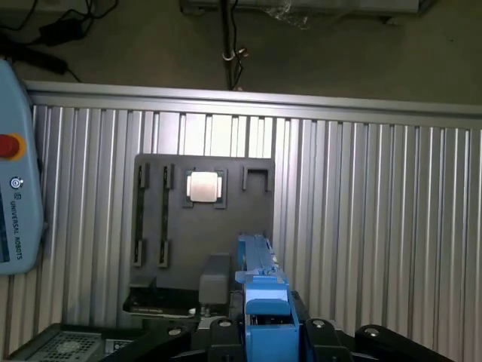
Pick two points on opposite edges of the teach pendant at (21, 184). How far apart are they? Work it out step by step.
Physical size ≈ 25.3 cm
Edge pixels: (21, 87), (21, 272)
Size in pixels = 272 − 87 = 185 px
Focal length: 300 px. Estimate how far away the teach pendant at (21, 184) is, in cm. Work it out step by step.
Depth = focal length × physical size / size in pixels = 300 × 25.3 / 185 = 41.0 cm
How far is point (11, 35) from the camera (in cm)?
126.0
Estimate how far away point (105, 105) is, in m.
0.440
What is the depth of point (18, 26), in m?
1.262
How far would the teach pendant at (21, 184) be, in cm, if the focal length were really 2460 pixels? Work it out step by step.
Depth = focal length × physical size / size in pixels = 2460 × 25.3 / 185 = 336.4 cm
